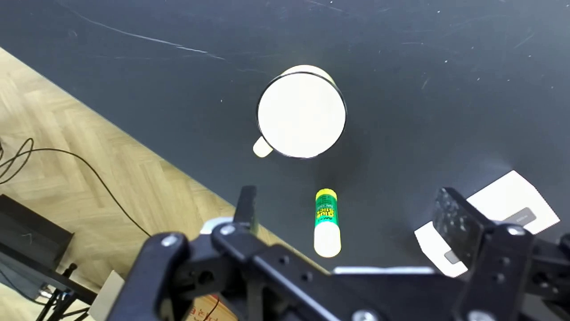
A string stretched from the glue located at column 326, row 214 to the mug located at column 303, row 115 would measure 5.4 in.
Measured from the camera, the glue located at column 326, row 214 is 16.0 in away.
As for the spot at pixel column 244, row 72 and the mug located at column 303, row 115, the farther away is the spot at pixel column 244, row 72.
